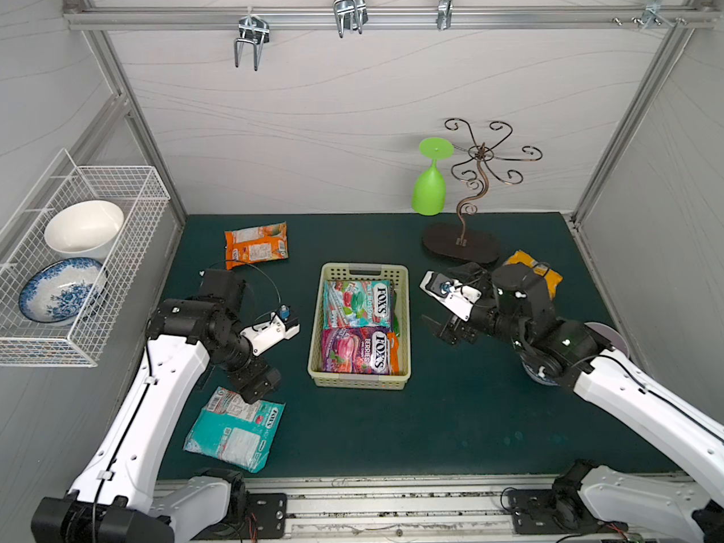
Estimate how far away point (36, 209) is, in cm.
69.2
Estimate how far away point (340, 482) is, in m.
0.807
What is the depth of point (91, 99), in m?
0.861
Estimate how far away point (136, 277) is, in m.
0.706
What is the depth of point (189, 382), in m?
0.490
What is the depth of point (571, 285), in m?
1.086
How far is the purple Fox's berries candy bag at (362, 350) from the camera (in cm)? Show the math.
Actual size ≈ 10.8 cm
Opposite edges: (362, 326), (362, 374)
Size in the image = 374 − 326 = 48 px
Focal length ≈ 420 px
Depth = focal length × actual size / size in the image = 420 × 10.8 / 48 = 94.5 cm
